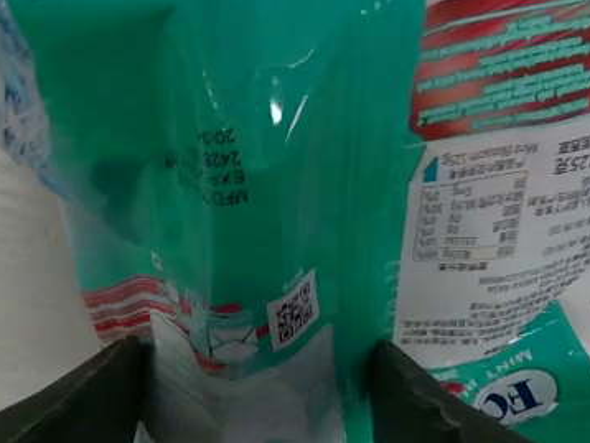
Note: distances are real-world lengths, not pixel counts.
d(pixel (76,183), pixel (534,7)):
76 mm
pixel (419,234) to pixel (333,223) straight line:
19 mm
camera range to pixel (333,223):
105 mm
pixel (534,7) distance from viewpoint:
101 mm
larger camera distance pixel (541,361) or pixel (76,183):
Pixel (541,361)
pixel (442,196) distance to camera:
111 mm
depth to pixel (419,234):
115 mm
